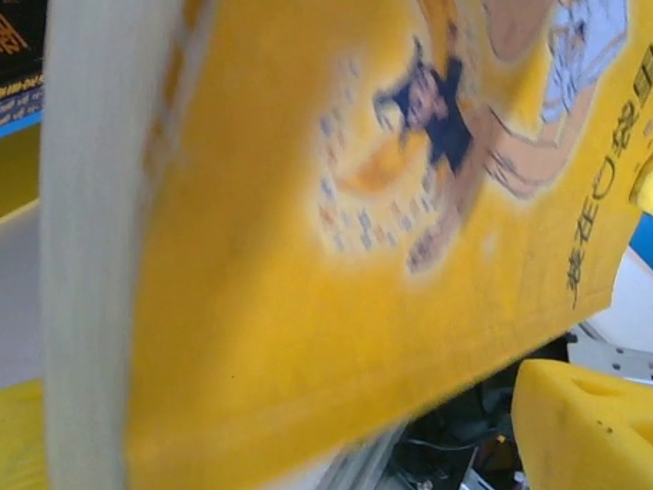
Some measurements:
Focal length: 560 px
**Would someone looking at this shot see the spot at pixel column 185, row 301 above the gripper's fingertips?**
Yes

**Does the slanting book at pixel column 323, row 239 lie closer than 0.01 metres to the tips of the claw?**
No

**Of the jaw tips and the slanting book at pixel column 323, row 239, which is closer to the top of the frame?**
The slanting book at pixel column 323, row 239

